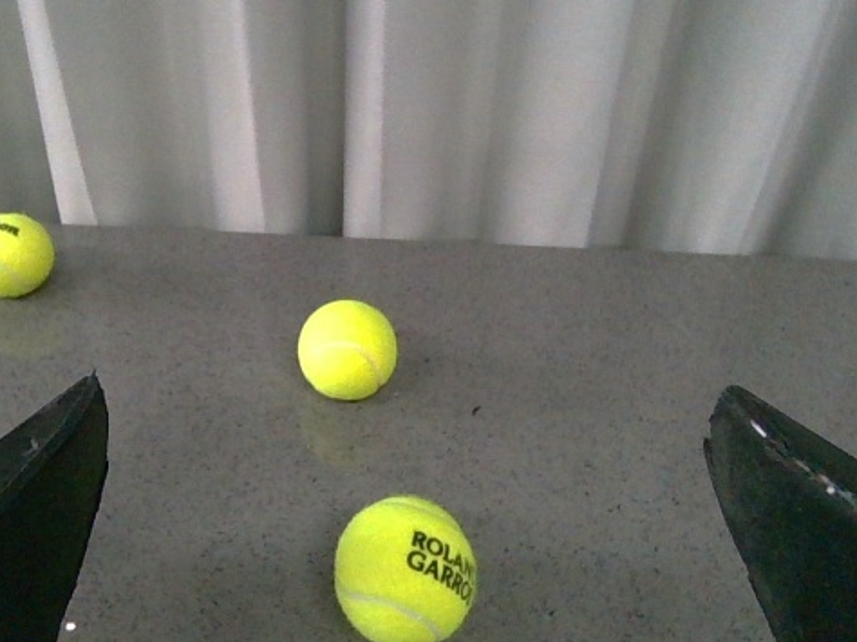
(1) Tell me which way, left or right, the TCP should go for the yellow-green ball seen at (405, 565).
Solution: Pretty sure it's right.
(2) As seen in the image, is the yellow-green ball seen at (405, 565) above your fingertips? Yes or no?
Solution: No.
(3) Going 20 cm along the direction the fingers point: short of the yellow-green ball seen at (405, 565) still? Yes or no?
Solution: no
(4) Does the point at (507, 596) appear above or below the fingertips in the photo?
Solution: The point at (507, 596) appears below the fingertips in the photo.
